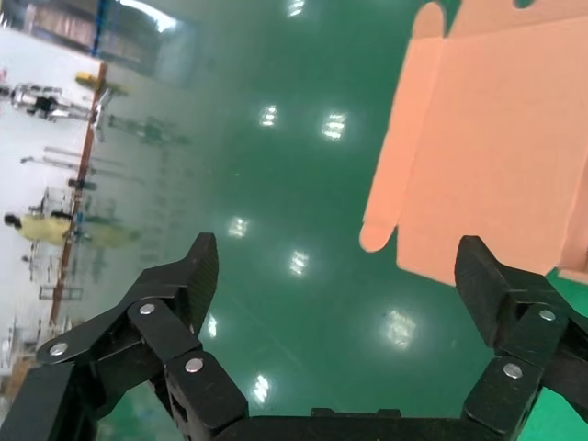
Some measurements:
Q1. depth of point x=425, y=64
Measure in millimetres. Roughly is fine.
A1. 471 millimeters

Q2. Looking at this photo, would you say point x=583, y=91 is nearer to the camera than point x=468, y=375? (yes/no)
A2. Yes

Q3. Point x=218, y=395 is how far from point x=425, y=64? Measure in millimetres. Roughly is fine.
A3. 480 millimeters

